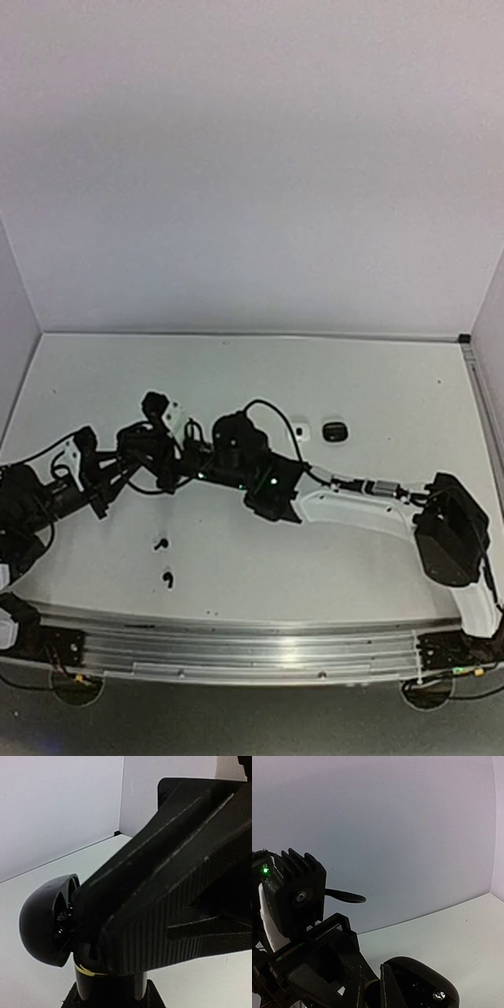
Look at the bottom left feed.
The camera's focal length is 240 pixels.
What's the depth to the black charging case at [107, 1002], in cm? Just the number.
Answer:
7.2
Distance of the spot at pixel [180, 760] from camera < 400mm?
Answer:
no
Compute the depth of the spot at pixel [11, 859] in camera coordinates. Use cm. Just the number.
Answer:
62.6
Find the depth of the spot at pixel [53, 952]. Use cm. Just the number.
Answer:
6.9
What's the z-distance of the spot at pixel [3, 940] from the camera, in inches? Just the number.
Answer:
16.8
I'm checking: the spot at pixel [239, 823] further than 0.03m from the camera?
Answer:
yes
